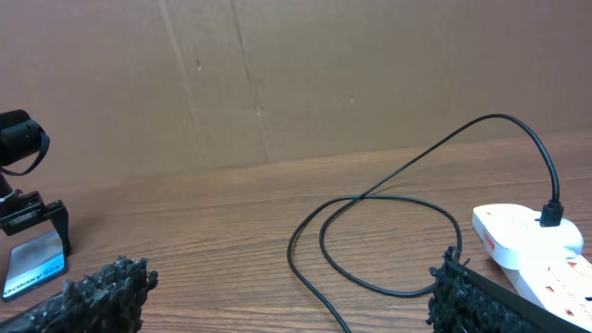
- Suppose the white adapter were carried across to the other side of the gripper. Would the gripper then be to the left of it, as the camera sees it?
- no
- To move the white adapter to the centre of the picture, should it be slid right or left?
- left
